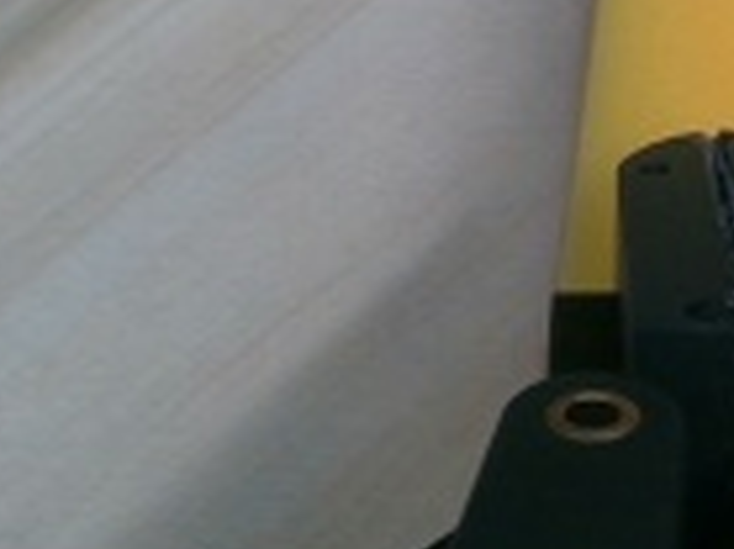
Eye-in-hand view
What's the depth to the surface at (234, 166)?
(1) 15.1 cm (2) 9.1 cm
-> 1
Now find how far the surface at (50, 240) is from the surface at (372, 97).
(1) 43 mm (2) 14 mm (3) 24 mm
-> 1
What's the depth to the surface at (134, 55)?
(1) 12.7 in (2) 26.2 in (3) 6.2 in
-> 3
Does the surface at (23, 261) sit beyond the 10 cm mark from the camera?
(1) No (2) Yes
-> 2
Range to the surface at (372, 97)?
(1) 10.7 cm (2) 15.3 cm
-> 2
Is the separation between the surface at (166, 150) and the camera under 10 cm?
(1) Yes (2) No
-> 2
